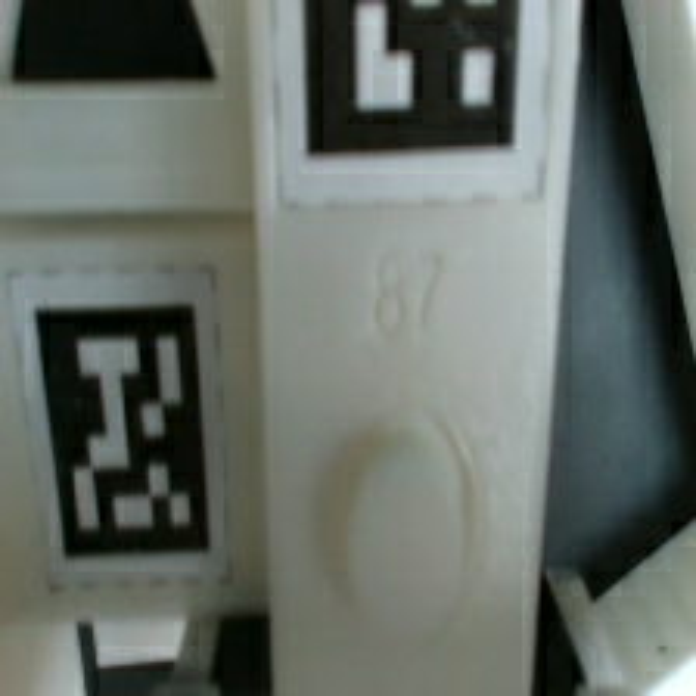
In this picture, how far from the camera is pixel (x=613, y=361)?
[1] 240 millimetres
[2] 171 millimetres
2
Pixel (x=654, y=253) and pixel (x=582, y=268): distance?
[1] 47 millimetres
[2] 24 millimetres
2
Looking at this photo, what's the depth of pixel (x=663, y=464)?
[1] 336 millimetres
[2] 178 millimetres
2
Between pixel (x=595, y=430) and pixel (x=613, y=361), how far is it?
15 millimetres
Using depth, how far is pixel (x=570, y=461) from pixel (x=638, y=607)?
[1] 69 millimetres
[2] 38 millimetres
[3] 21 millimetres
2
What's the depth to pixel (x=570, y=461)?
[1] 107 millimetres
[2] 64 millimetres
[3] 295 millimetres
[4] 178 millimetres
4
